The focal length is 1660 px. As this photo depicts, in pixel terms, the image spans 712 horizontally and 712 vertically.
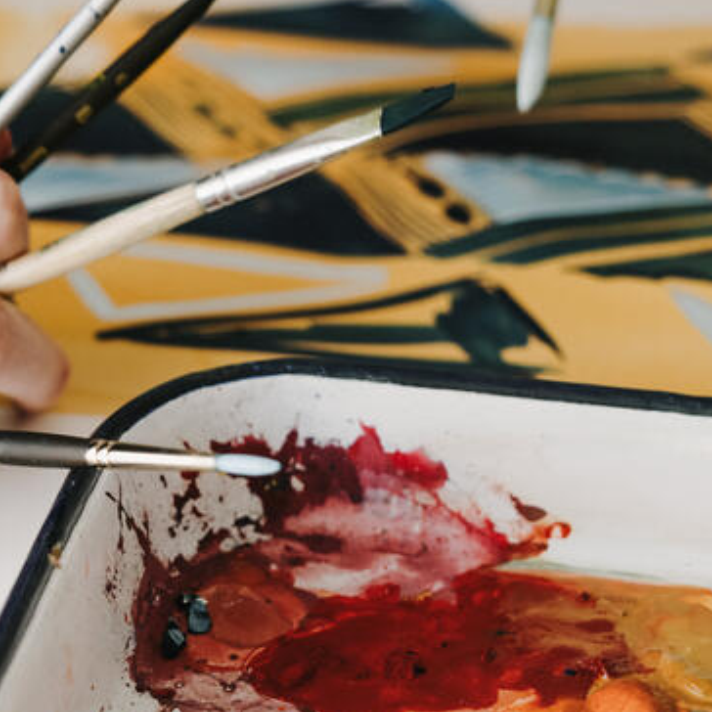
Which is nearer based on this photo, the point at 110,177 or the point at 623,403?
the point at 623,403

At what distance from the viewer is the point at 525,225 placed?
0.63 m

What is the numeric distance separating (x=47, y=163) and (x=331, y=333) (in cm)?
16

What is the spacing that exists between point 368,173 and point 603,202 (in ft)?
0.31

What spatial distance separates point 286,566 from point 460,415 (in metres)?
0.07

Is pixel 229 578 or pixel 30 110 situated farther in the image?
pixel 30 110

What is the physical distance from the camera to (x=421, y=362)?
551 mm

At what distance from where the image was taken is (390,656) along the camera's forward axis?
0.46 m

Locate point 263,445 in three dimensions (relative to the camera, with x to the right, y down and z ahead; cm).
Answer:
(-3, 3, 48)

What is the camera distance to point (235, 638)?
460 mm

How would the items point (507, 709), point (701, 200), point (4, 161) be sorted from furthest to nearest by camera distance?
point (701, 200)
point (4, 161)
point (507, 709)

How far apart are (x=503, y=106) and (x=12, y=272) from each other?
28 cm

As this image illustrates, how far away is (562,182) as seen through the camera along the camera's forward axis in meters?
0.65

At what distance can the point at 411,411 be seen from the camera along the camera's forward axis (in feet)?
1.55

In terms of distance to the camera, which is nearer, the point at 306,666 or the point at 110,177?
the point at 306,666

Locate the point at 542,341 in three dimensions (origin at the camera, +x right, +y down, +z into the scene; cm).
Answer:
(6, -1, 57)

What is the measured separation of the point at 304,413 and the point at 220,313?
0.12 m

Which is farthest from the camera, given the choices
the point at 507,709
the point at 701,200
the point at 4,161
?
the point at 701,200

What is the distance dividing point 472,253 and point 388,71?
148mm

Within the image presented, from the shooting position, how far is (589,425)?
463 millimetres

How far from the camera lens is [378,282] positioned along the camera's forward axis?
599 millimetres

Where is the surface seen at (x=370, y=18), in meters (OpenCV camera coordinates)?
(0.01, -0.16, 0.76)

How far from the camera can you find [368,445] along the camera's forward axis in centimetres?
48
